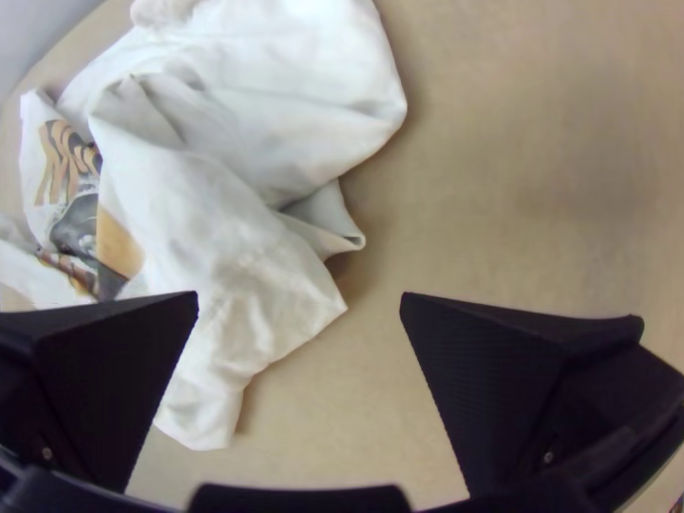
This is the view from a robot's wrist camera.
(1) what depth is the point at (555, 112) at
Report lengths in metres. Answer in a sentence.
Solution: The point at (555, 112) sits 0.15 metres from the camera.
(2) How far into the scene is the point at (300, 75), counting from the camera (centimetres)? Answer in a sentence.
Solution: The estimated depth of the point at (300, 75) from the camera is 16 centimetres.
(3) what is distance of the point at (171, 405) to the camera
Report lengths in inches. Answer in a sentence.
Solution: The point at (171, 405) is at a depth of 8 inches.
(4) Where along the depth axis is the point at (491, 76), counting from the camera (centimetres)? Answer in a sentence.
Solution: Along the camera's viewing axis, the point at (491, 76) is 15 centimetres out.
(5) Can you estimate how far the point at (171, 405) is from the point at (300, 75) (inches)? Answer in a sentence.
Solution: Measured in 3D, the distance from the point at (300, 75) to the point at (171, 405) is 9 inches.
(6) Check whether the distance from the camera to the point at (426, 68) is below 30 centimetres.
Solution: Yes
